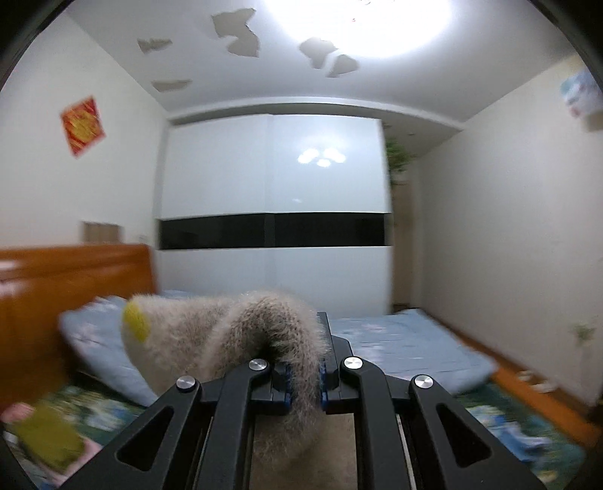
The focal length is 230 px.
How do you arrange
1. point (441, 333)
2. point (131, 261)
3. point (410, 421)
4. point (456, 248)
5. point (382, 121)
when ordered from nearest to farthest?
point (410, 421)
point (441, 333)
point (131, 261)
point (382, 121)
point (456, 248)

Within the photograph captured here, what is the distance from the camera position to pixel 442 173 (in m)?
2.62

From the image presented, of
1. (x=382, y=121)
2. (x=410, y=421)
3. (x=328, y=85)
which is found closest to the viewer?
(x=410, y=421)

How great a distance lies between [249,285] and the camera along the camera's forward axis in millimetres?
1822

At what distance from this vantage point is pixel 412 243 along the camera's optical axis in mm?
3634

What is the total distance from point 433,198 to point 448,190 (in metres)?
0.40

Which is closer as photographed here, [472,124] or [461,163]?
[472,124]

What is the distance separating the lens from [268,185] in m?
1.83

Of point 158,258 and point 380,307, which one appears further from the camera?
point 380,307

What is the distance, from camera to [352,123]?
1.90 metres

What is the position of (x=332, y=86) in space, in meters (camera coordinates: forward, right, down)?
(1.654, 0.292, -1.559)

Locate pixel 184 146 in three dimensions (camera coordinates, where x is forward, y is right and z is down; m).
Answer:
(1.731, -1.051, -1.014)

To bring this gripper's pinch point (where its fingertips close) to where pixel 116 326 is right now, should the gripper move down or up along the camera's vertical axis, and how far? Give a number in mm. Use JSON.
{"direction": "down", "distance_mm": 285}

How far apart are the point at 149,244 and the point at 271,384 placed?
219.5 cm

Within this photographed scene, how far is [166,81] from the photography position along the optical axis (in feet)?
4.24

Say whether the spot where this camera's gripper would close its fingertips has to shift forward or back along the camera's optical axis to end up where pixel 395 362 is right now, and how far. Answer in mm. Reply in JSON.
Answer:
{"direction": "forward", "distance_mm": 771}

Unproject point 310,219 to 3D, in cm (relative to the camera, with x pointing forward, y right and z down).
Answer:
(191.0, 8.3, -32.4)

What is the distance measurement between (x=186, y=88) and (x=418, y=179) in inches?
138.33

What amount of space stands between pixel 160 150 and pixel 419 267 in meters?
3.96

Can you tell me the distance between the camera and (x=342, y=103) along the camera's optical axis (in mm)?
1799

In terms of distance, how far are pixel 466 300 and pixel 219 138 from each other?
3.21m

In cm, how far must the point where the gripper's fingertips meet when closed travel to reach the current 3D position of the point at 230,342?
5.5

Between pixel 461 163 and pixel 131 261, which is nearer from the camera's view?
pixel 131 261

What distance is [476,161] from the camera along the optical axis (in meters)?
1.87

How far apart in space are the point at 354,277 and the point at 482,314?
5.348 feet

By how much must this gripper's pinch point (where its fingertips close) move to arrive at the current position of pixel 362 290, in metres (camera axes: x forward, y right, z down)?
(1.888, 0.560, 0.253)

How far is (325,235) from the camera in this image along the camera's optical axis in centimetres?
193.4
